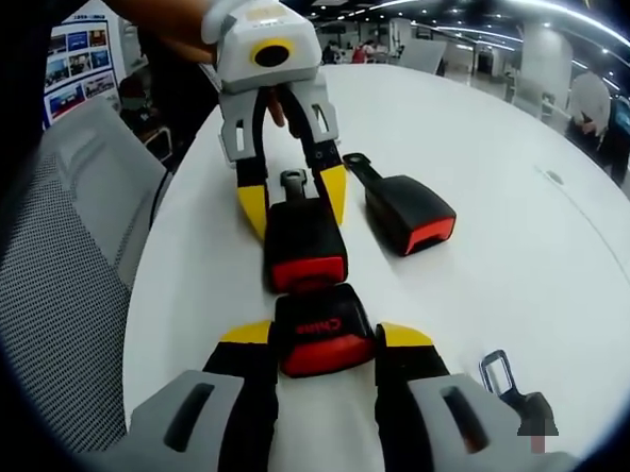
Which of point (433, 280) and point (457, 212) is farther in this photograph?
point (457, 212)

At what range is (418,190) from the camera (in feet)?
0.522

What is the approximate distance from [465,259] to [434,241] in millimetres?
31

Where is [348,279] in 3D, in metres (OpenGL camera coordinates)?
(0.023, -0.029, -0.150)

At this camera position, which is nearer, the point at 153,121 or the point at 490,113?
the point at 490,113

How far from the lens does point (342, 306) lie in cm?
11.2

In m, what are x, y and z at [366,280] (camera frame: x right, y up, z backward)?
(0.035, -0.030, -0.147)

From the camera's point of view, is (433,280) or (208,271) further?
(208,271)

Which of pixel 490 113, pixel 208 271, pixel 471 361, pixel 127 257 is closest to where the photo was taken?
pixel 471 361

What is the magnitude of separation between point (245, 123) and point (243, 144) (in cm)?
1.7

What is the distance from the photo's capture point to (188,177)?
0.287m

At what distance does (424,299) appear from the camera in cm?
13.1

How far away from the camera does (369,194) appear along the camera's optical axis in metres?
0.179

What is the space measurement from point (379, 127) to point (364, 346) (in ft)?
1.113

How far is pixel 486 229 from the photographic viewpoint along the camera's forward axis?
16.1cm

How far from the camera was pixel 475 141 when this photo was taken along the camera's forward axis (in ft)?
0.932

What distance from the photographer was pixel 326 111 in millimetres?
160

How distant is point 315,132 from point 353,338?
0.146 metres

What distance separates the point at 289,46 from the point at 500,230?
22.9 cm

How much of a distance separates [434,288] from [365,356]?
71 mm

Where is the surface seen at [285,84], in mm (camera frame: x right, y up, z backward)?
(-24, 121, -149)

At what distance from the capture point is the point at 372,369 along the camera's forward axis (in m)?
0.106

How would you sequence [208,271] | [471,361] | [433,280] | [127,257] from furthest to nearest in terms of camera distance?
[127,257] → [208,271] → [433,280] → [471,361]
